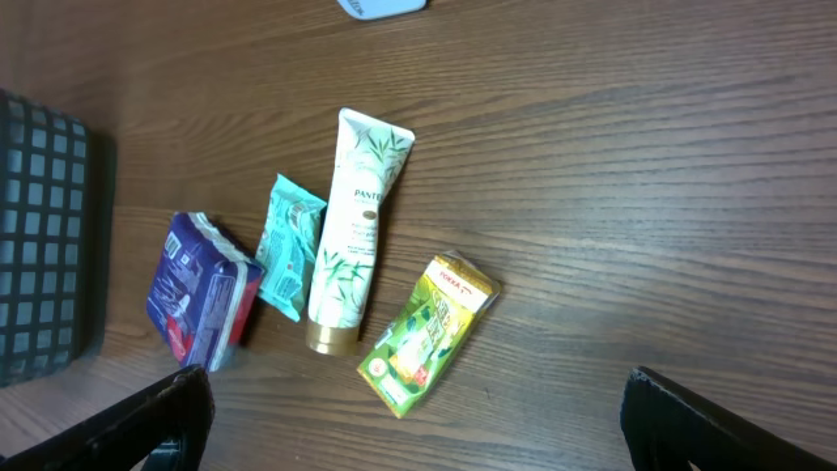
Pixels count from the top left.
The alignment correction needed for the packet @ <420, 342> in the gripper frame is 0.1 in to the right and 5.9 in down.
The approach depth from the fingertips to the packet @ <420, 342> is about 7.9 in.
